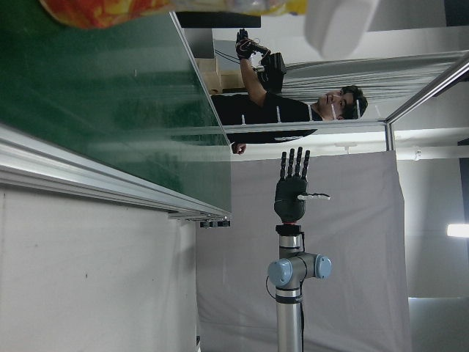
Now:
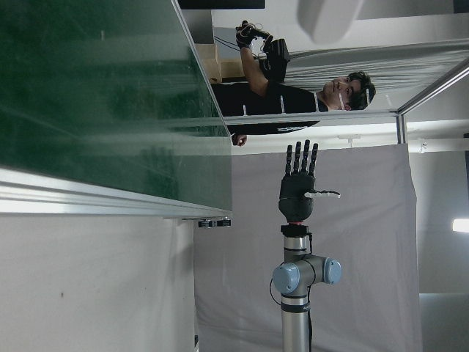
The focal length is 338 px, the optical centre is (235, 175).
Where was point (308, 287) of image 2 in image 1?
[301, 281]
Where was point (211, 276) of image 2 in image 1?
[212, 275]
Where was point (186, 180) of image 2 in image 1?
[191, 179]
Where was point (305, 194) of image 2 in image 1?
[298, 197]
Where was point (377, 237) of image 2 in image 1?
[367, 238]
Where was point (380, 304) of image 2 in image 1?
[371, 301]
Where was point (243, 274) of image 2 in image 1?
[242, 273]
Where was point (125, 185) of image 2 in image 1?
[149, 178]
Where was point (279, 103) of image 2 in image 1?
[276, 114]
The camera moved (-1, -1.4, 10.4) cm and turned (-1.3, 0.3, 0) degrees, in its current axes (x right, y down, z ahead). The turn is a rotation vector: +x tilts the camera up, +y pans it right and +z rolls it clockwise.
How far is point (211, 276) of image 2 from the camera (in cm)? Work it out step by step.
In image 1: (212, 275)
Lens distortion: small
Corrected for the turn = (212, 275) rotated by (1.3, -0.3, 0) degrees = (210, 267)
Shift in y = 267 - 276 = -9 px, too small to triangulate
Estimated depth ≈ 148.1 cm
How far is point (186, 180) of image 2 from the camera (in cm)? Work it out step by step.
In image 1: (191, 179)
Lens distortion: small
Corrected for the turn = (191, 179) rotated by (1.3, -0.3, 0) degrees = (189, 171)
Shift in y = 171 - 180 = -9 px, too small to triangulate
Estimated depth ≈ 50.0 cm
